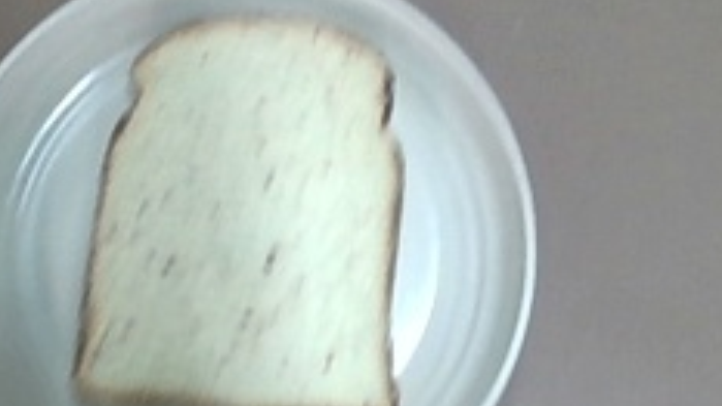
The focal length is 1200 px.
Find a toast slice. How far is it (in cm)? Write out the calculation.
Location: (240, 268)
Endpoints: (96, 212), (399, 222)
Size in pixels = √((399 - 96)² + (222 - 212)²) = 303 px
True size ≈ 10.1 cm
Depth = focal length · true size / size in pixels = 1200 · 10.1 / 303 = 40.0 cm
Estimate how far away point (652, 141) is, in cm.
42.2
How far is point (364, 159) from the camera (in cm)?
40.4
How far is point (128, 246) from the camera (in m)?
0.40
